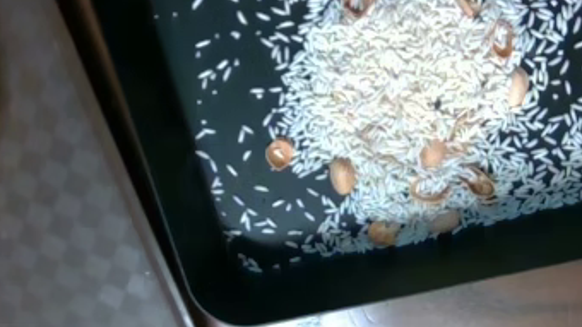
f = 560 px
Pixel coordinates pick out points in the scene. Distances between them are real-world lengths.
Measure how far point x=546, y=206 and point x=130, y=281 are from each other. Approx. 8.4 inches
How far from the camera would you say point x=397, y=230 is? Approx. 10.6 inches
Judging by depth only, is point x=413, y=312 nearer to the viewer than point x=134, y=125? No
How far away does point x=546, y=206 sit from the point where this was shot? Approx. 10.2 inches
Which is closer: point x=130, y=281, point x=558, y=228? Point x=558, y=228
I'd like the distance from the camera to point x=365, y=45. Approx. 9.7 inches
